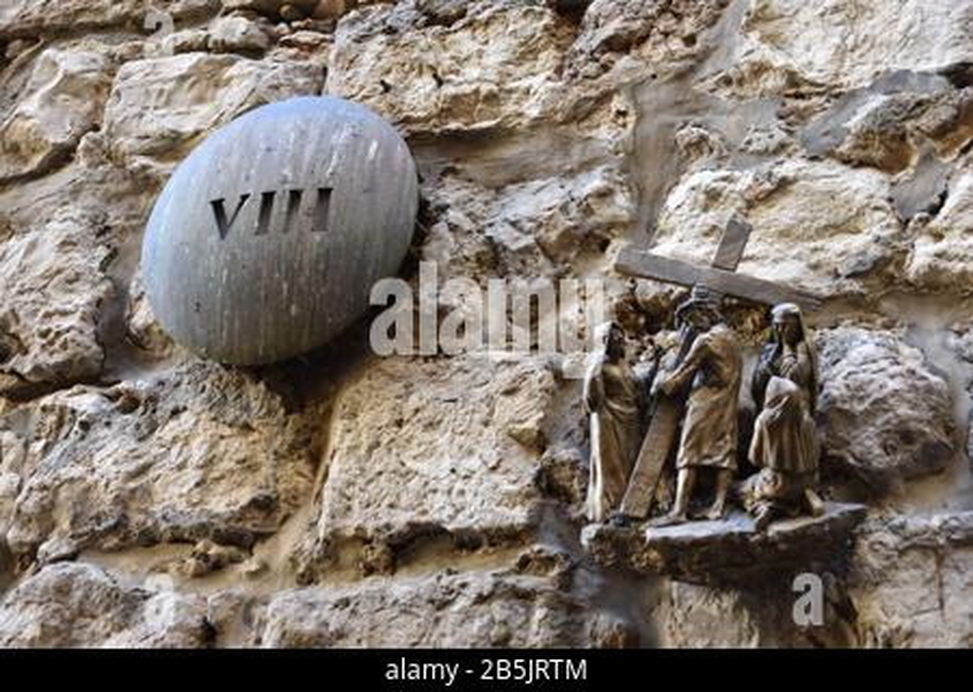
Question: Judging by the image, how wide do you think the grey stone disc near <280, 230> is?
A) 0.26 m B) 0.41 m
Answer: B

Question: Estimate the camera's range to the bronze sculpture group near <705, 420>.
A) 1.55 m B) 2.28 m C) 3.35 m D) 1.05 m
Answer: B

